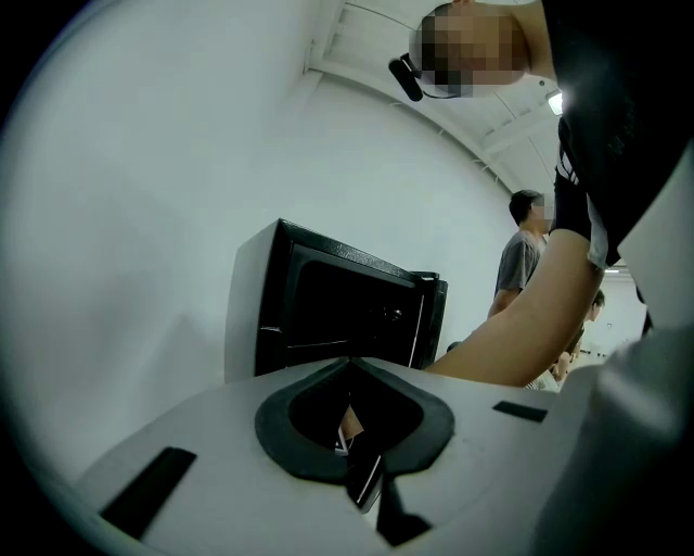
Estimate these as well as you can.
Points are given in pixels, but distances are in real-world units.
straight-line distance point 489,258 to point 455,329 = 0.91 meters
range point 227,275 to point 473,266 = 1.94 meters
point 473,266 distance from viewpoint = 1.38 meters
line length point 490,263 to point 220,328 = 2.40 meters
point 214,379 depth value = 0.62 meters
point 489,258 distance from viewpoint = 1.49 meters
